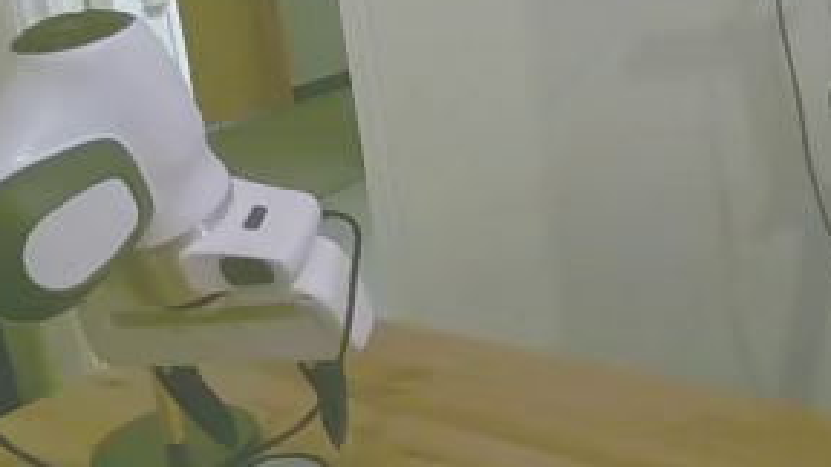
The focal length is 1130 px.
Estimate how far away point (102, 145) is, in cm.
60.3
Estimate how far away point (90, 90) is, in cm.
60.3
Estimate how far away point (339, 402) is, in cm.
78.1
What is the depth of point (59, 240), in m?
0.582
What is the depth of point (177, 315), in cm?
73.7
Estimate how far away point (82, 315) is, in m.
0.754
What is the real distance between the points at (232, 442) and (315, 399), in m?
0.097
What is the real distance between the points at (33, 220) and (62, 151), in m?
0.043
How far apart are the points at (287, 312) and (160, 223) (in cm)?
10.4
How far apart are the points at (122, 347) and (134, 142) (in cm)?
20.1
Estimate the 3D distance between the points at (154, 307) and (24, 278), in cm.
16.9
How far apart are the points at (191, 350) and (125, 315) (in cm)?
4.9
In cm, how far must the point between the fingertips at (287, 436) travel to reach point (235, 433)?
4.0
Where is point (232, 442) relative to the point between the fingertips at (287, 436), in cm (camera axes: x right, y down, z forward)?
-4.0, 0.5, 0.4
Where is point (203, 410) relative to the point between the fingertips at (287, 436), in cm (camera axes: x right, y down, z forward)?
-5.7, -2.2, -1.6
